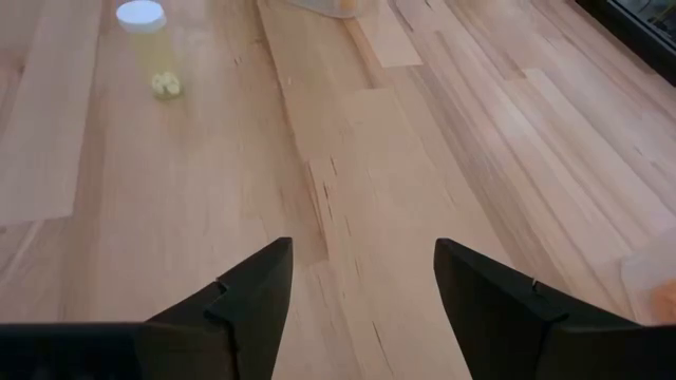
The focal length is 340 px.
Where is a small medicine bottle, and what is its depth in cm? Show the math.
Location: (142, 17)
Opposite edges: (137, 56), (170, 40)
Size in the image = √((170 − 137)² + (56 − 40)²) = 37 px
Actual size ≈ 2.4 cm
Depth = focal length × actual size / size in the image = 340 × 2.4 / 37 = 22.1 cm
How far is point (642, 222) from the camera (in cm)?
24.4
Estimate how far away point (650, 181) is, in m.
0.27
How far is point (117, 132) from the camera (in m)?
0.23
